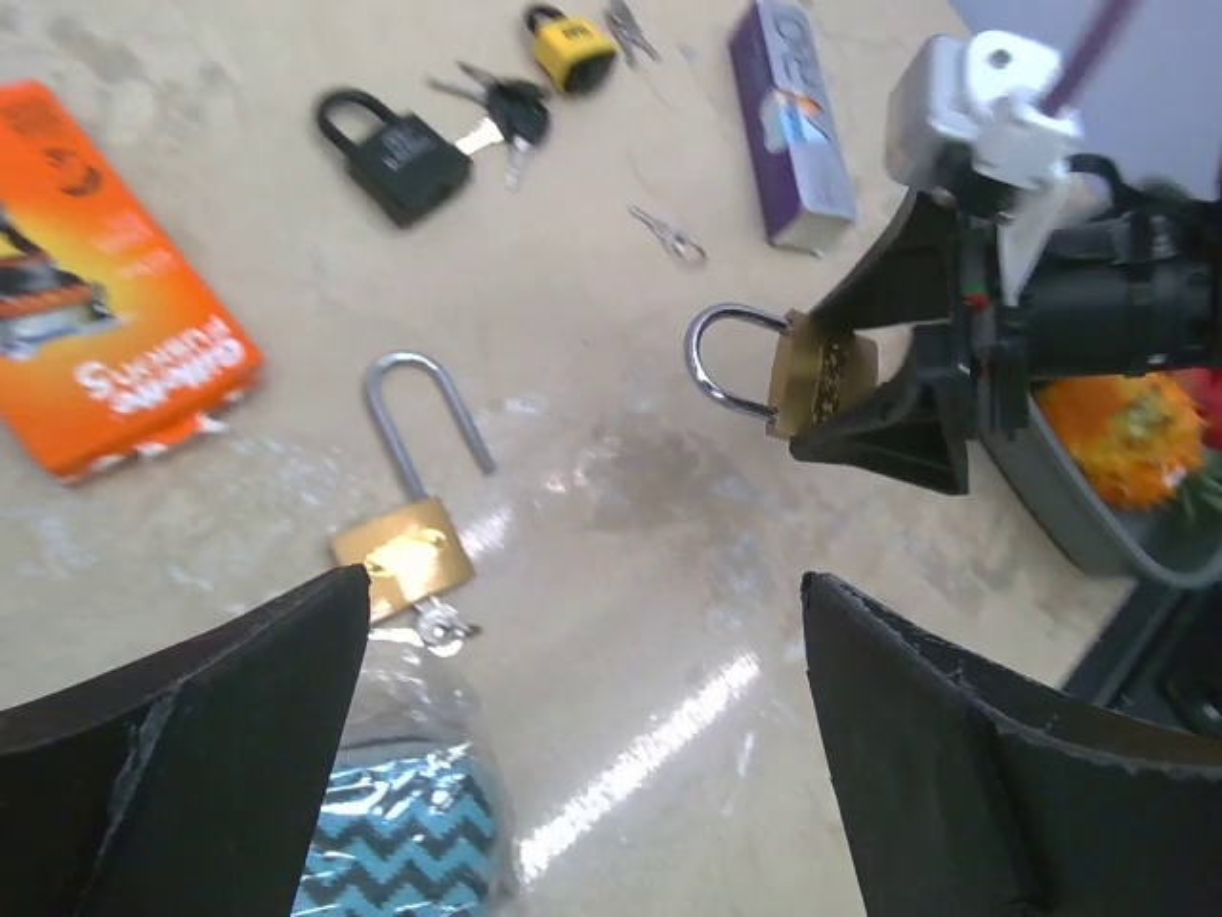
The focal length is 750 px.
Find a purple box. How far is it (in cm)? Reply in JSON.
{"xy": [804, 180], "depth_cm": 50.0}
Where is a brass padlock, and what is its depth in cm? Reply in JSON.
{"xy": [409, 549], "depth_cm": 35.7}
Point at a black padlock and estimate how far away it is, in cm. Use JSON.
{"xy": [405, 167], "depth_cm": 40.8}
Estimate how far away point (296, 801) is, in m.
0.114
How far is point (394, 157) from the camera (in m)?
0.408
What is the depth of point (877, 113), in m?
0.620
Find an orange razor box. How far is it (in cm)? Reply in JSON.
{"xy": [121, 352], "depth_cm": 33.0}
